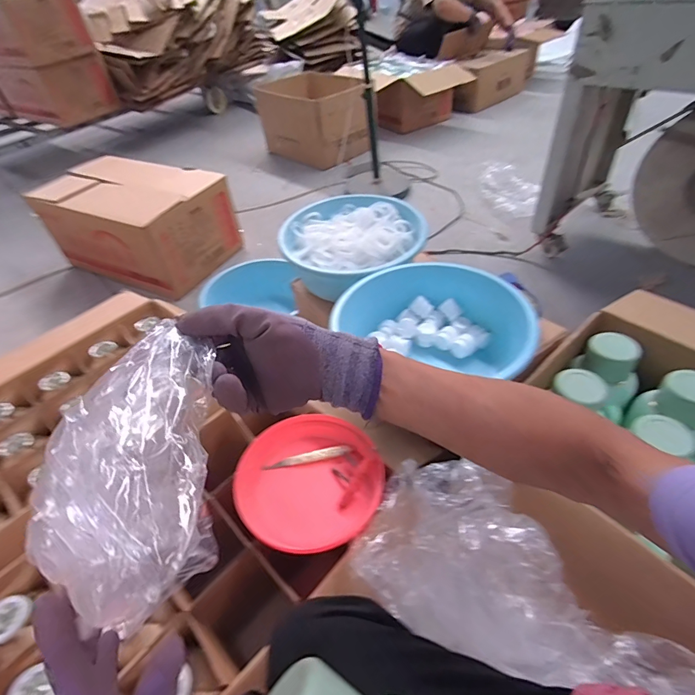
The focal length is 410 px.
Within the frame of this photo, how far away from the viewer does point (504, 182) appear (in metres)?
1.931

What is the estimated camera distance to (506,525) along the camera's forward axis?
0.499 metres

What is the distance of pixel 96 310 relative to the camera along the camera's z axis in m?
1.113

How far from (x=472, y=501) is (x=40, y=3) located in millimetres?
2838

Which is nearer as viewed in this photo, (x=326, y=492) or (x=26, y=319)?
(x=326, y=492)

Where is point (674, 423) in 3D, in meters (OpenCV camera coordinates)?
(0.526, 0.123, 0.653)

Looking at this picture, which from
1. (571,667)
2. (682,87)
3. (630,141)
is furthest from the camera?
(630,141)

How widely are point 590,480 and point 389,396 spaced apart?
0.505ft

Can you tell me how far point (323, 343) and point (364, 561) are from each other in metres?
0.397

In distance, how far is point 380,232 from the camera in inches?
38.39

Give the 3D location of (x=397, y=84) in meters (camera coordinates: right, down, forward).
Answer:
(0.287, -1.508, 2.325)

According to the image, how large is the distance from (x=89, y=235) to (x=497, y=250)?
148.8 cm

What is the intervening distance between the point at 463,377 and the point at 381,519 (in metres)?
0.370

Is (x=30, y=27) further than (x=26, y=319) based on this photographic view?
Yes

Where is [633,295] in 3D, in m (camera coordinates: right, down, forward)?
(0.685, -0.124, 0.971)

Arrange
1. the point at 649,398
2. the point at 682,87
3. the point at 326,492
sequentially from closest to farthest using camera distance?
the point at 326,492, the point at 649,398, the point at 682,87

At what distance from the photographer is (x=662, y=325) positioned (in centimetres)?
93.2

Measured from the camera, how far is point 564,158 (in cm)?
126.9

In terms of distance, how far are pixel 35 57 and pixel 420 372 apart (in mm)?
2806

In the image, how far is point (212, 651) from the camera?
1.789ft

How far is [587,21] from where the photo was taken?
39.82 inches

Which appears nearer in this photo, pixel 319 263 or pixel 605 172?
pixel 319 263

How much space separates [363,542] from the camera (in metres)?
0.587
